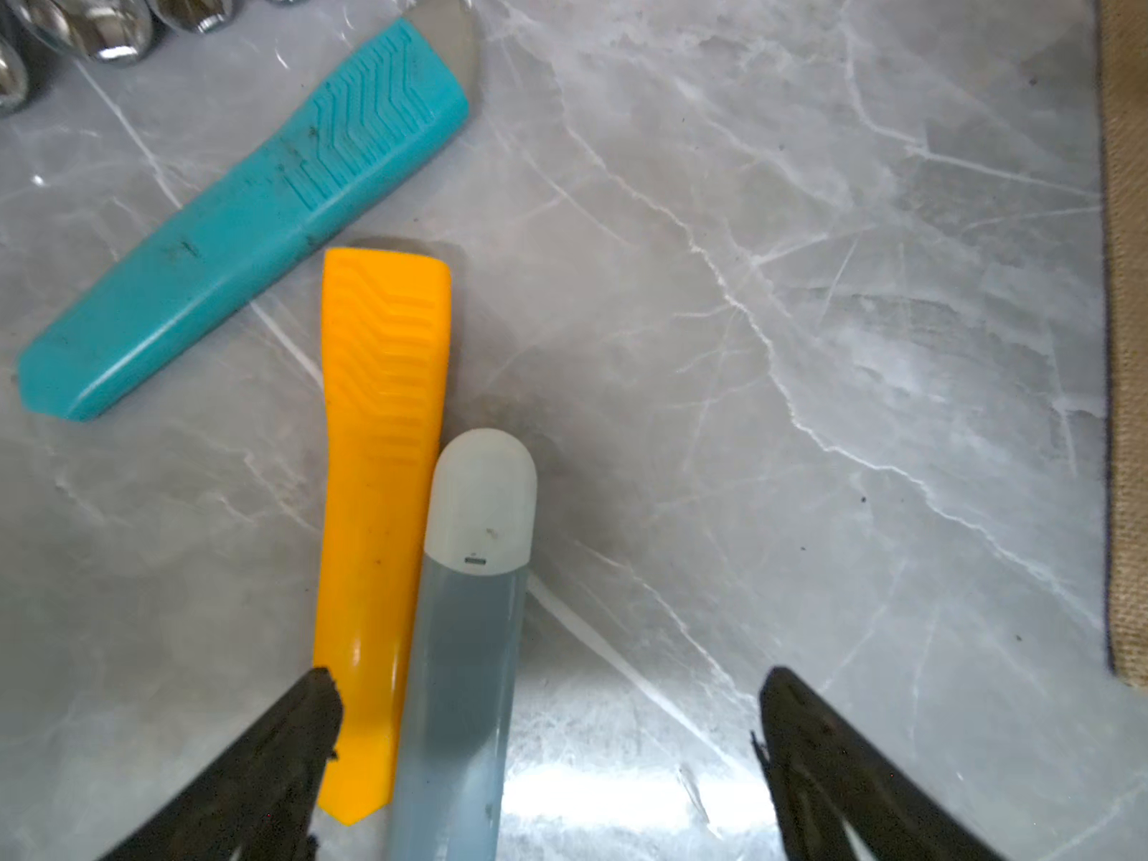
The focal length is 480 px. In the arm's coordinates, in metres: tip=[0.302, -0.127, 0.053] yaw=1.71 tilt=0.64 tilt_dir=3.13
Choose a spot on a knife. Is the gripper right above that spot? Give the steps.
Knife: at (458, 672)
Spot straight below the gripper: (531, 641)
Error right in the image ≈ -0.020 m
Error up in the image ≈ -0.002 m
Image right, in the arm's axes = (cos(yaw), sin(yaw)) = (cos(1.71), sin(1.71)) = (-0.139, 0.990)
Image up, in the arm's axes = (-sin(yaw), cos(yaw)) = (-0.990, -0.139)
Move = error right * image right + error up * image up = -0.020 * (-0.139, 0.990) + (-0.002) * (-0.990, -0.139) = (0.005, -0.020) m
New position = tip + move = (0.302, -0.127) + (0.005, -0.020) = (0.307, -0.147) m
Length of the move = sqrt(0.005^2 + (-0.020)^2) = 0.021 m
Lined up (within 0.02 m)? 0.021 >= 0.02, so no
